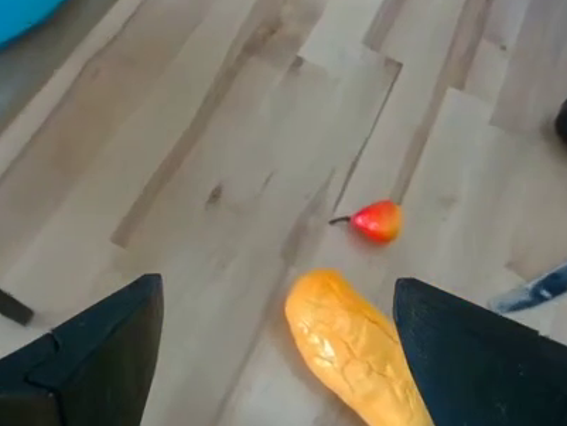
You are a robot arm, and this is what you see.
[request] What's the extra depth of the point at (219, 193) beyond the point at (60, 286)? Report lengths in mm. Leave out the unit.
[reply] 49
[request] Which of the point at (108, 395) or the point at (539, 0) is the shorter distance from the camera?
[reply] point at (108, 395)
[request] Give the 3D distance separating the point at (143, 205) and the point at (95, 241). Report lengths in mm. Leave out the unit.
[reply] 41
